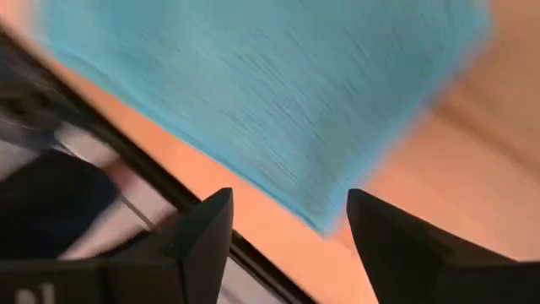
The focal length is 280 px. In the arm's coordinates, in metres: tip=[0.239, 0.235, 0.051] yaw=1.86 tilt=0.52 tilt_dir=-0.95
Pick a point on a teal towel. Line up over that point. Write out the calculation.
Teal towel: pixel (288, 83)
Going straight down, the gripper lands at: (338, 138)
Offset right in the picture ≈ -0.033 m
Offset up in the picture ≈ 0.027 m
Picture right, in the arm's axes = (cos(yaw), sin(yaw)) = (cos(1.86), sin(1.86)) = (-0.285, 0.958)
Picture up, in the arm's axes = (-sin(yaw), cos(yaw)) = (-0.958, -0.285)
Move = offset right × picture right + offset up × picture up = -0.033 × (-0.285, 0.958) + 0.027 × (-0.958, -0.285) = (-0.016, -0.039) m
Target = tip + move = (0.239, 0.235) + (-0.016, -0.039) = (0.223, 0.196) m
Length of the move = √((-0.016)² + (-0.039)²) = 0.042 m
Lined up already (within 0.02 m)? 0.042 ≥ 0.02, so no
